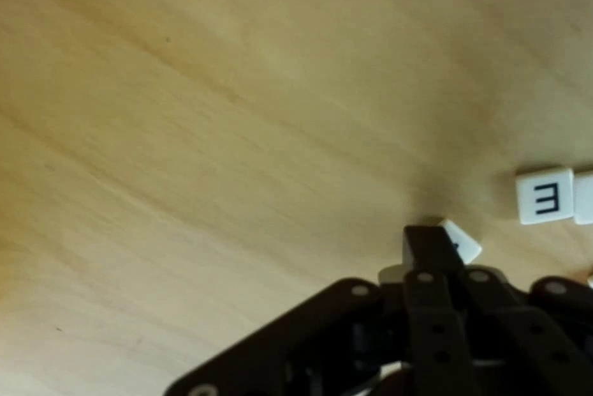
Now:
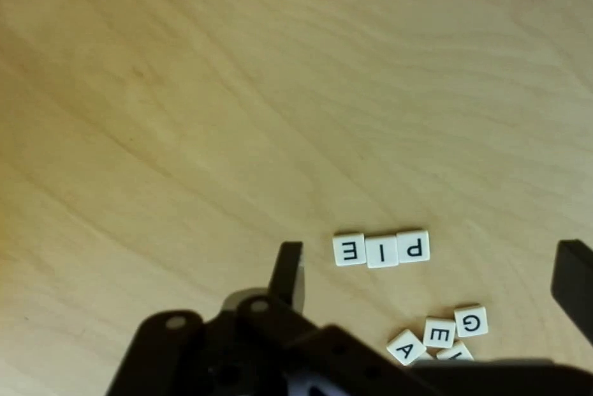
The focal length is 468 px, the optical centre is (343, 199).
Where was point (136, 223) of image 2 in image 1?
[193, 182]
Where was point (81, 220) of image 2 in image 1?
[111, 183]
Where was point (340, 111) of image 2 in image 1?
out of view
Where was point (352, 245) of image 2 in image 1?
[552, 189]
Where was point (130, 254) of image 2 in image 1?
[190, 230]
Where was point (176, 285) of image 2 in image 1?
[263, 271]
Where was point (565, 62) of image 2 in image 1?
out of view
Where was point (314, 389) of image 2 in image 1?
on the gripper
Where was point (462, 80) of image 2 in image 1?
out of view
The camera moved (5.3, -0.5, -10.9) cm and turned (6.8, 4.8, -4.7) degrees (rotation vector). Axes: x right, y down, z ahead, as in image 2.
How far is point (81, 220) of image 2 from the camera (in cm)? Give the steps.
Match in image 1: (111, 183)
Lens distortion: small
With the camera's turn undone = (111, 183) rotated by (-6.8, -4.8, 4.7) degrees = (60, 218)
Shift in x = 60 - 81 = -21 px
Pixels from centre = 60 - 343 = -283 px
Depth = (focal length * move right - pixels from centre * move ahead) / shift = (468 * 5.3 - (-283) * (-10.9)) / (-21) = (2480.4 - 3084.7) / (-21) = -604.3 / (-21) = 28.8 cm
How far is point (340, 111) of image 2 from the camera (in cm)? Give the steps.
Match in image 1: out of view, so can't triangulate
Depth by eye ~ 25.8 cm
